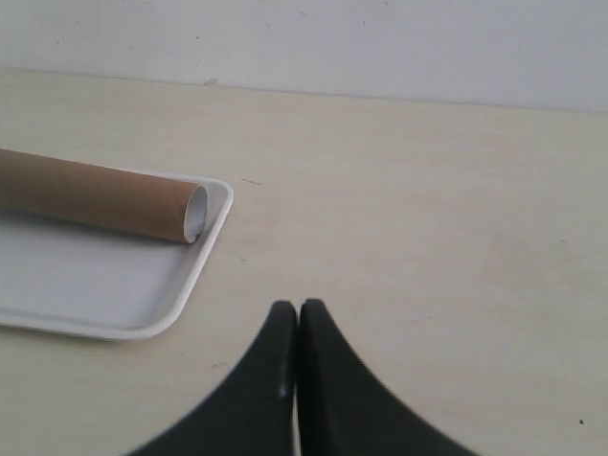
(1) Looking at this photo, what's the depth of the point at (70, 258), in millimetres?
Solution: Approximately 387 mm.
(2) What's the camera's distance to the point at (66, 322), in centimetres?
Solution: Approximately 33.5 cm.
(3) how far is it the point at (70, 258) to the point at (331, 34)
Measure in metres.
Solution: Approximately 0.426 m.
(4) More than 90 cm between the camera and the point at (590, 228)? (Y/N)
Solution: N.
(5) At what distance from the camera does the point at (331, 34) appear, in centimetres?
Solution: Approximately 61.5 cm.
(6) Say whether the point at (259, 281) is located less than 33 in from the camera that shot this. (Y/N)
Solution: Y.
